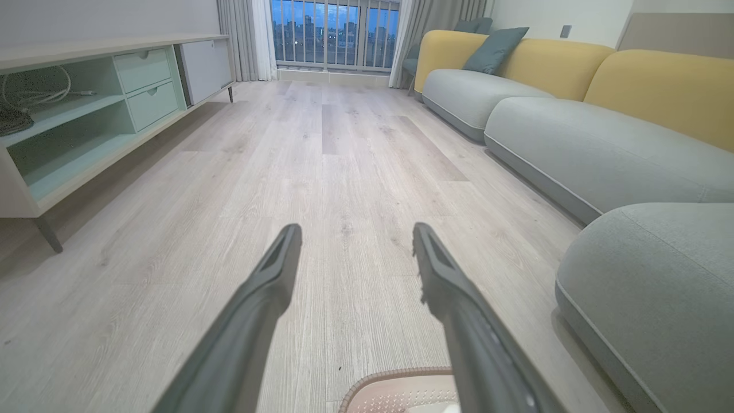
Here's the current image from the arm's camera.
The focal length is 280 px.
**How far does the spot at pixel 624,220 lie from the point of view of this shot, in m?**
0.549 m

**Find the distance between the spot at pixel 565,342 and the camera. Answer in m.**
0.670 m

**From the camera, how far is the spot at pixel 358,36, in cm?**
358.9 cm

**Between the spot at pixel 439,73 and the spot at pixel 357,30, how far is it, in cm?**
165.0 cm

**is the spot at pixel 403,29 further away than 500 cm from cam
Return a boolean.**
false

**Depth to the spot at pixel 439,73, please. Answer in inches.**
98.6 in

